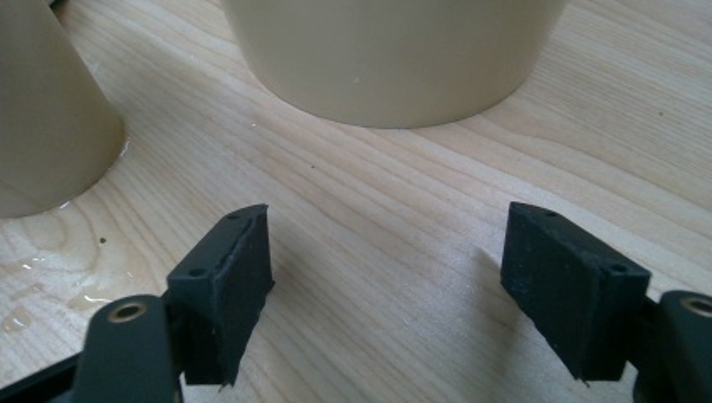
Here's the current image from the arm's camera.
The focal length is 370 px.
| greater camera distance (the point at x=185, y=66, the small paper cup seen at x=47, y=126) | the point at x=185, y=66 |
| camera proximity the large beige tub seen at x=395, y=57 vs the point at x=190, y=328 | the point at x=190, y=328 |
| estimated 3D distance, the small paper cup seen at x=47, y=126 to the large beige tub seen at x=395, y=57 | 0.101 meters |
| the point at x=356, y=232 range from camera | 0.114 meters |
